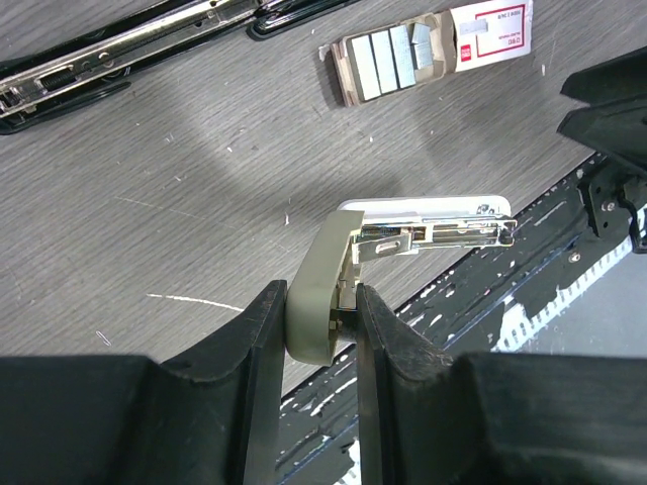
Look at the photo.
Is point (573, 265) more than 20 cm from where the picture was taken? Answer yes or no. yes
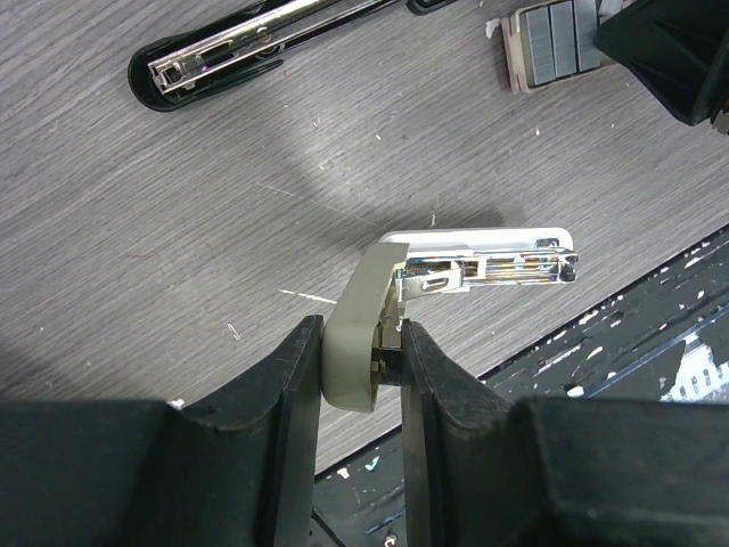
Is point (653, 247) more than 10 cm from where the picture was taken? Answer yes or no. yes
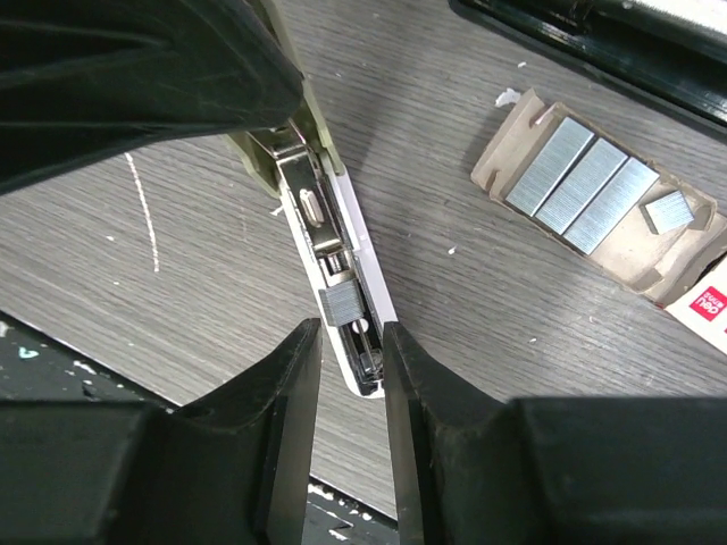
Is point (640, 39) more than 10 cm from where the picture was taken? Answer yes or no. yes
